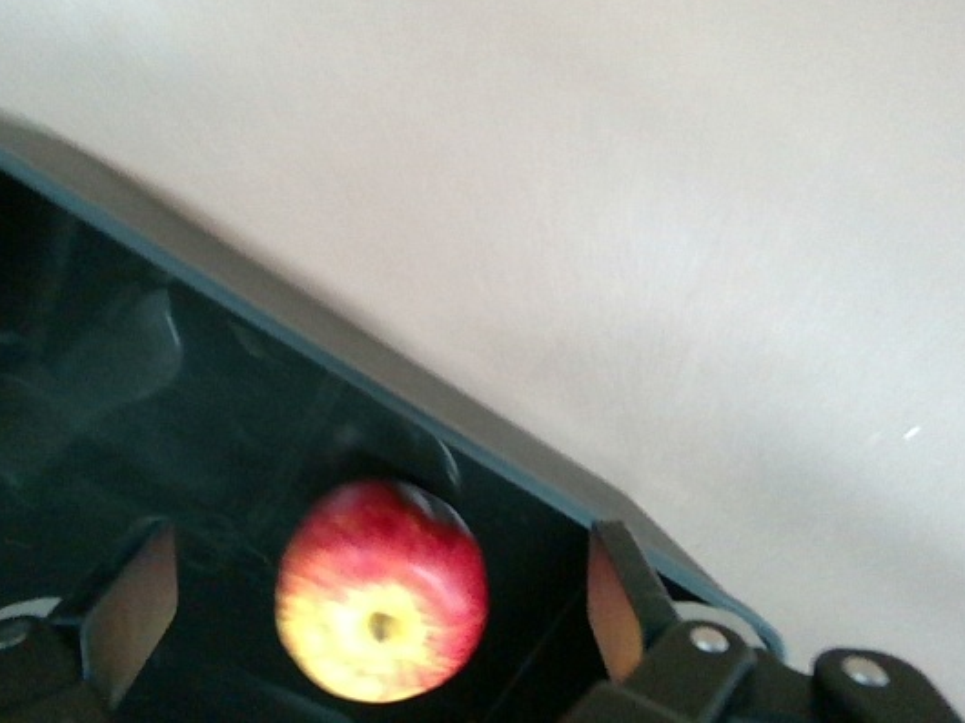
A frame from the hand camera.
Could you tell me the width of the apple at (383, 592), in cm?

7.5 cm

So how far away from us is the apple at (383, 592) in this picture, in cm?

23.5 cm

